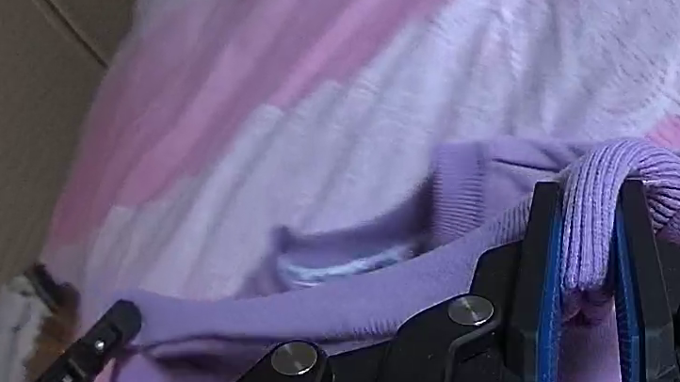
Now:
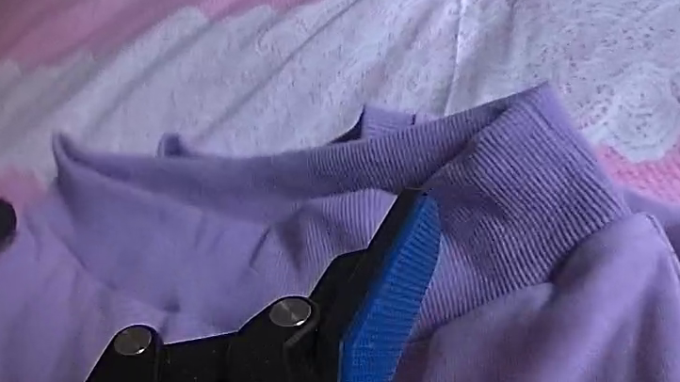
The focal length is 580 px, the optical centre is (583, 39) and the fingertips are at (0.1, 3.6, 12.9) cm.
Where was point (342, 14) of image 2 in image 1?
[400, 66]
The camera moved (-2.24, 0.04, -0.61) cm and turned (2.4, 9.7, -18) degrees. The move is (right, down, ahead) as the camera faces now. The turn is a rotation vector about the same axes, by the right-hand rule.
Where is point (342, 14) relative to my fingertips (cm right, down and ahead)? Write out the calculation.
Same point in image 1: (400, 66)
Lens distortion: too large to triangulate
Estimated depth ≈ 28.6 cm
Right of the camera ≈ -12.7 cm
Down from the camera ≈ -1.3 cm
Offset = (right, down, depth) - fingertips = (-12.7, -1.3, 28.6) - (0.1, 3.6, 12.9) = (-12.8, -4.9, 15.7) cm
Would the fingertips close on that exact spot? no
